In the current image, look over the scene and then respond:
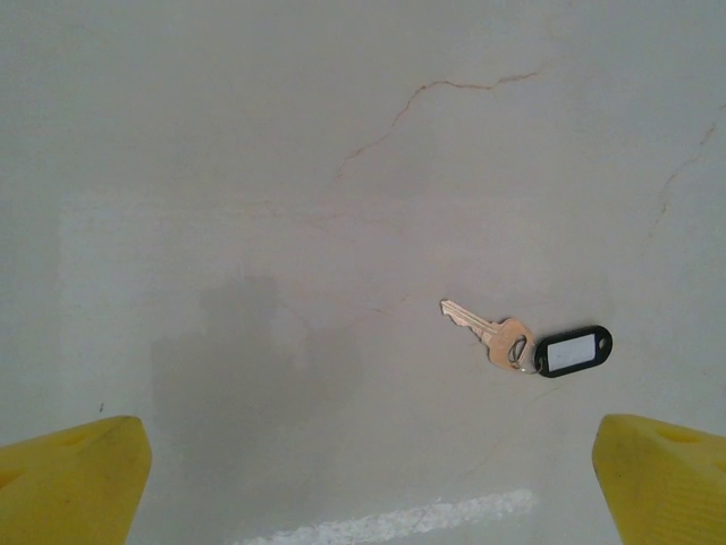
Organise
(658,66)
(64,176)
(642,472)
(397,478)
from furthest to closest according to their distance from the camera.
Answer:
(658,66) > (397,478) > (64,176) > (642,472)

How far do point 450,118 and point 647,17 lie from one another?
14.6cm

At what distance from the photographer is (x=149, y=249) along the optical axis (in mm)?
182

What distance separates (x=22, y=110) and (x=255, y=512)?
0.614 ft

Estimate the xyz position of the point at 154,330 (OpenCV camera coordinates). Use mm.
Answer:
(-85, 24, 181)

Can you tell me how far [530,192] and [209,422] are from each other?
0.617 feet

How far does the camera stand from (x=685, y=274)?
254 mm

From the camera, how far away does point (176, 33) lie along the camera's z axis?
18.9cm

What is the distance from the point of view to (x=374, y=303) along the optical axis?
0.673ft

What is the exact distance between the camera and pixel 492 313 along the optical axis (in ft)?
0.723

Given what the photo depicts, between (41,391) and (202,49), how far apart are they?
153 millimetres

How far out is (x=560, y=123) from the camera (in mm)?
237

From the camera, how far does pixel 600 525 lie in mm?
230

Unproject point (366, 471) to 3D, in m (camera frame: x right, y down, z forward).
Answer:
(0.002, 0.090, 0.200)

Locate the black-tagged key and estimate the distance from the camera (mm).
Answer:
(526, 344), 223 mm

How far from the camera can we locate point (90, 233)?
0.176 meters

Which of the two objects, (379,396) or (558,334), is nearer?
(379,396)

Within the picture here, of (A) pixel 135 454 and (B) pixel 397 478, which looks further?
(B) pixel 397 478
